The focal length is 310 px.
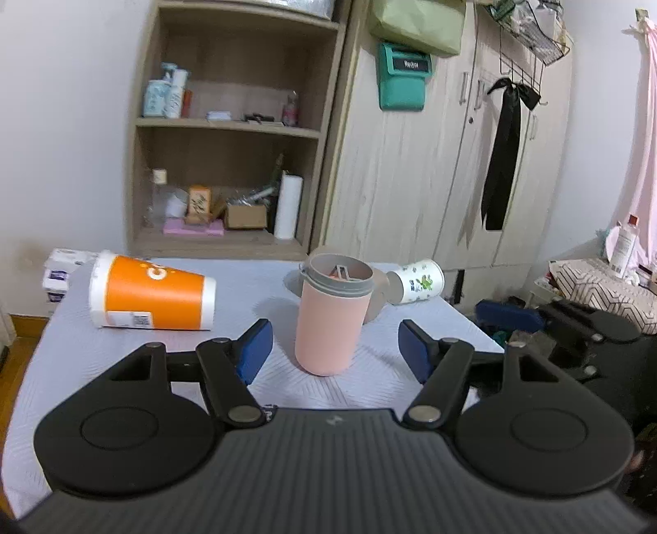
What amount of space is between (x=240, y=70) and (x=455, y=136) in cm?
70.1

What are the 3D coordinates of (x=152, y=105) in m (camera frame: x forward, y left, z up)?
(0.568, 0.424, 0.345)

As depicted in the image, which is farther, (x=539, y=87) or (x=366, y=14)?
(x=539, y=87)

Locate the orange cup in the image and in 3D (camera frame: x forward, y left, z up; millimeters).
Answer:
(152, 293), at (269, 182, -42)

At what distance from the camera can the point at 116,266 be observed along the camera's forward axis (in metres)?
0.259

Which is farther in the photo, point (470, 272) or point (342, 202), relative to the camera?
point (470, 272)

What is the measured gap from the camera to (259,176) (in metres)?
0.992

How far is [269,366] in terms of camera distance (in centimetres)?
29.3

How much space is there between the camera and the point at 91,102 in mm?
709

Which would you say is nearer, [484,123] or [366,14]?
[366,14]

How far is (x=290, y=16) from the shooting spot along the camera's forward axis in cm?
58.2

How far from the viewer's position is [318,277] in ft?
0.836

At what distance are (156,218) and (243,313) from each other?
24.32 inches

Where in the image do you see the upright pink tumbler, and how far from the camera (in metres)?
(332,318), 0.262 metres

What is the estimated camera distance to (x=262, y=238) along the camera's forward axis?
86.2cm

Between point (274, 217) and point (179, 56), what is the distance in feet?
2.026

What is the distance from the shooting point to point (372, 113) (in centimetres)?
70.0

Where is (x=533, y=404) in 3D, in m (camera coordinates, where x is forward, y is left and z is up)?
(0.054, -0.047, -0.036)

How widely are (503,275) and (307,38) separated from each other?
121.2 centimetres
